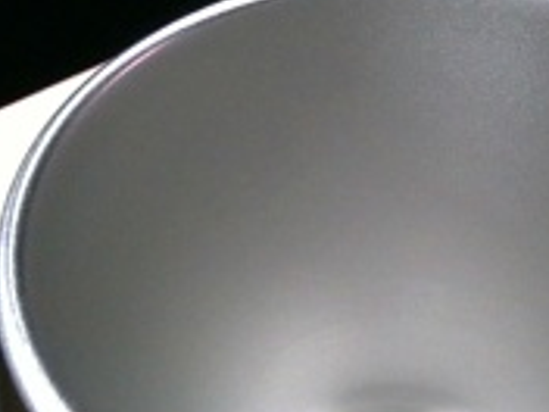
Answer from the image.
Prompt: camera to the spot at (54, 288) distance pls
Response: 0.072 meters

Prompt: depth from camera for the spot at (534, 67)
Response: 0.089 meters

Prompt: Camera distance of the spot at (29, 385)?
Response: 0.057 meters

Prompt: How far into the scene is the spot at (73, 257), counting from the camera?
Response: 0.076 meters

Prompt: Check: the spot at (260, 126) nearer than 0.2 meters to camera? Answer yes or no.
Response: Yes

